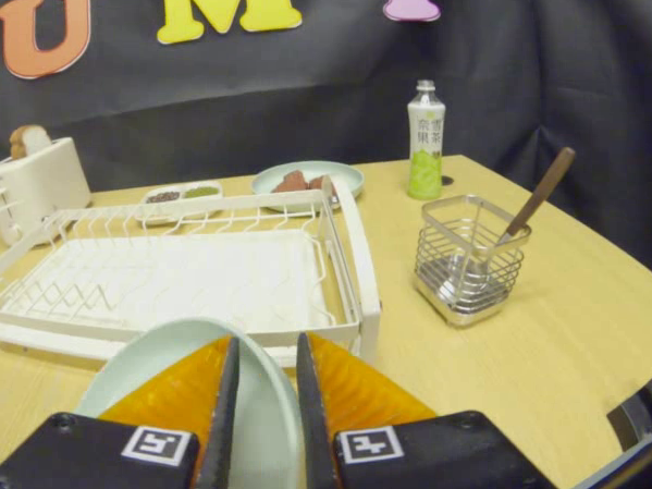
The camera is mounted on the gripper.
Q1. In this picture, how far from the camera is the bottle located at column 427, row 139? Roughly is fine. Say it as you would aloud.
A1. Twenty inches.

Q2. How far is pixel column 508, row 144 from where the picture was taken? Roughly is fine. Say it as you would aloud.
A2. Thirty-six inches.

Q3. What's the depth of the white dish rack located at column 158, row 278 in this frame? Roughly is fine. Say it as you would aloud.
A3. Fifteen inches.

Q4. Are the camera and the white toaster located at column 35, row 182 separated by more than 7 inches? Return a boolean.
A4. True

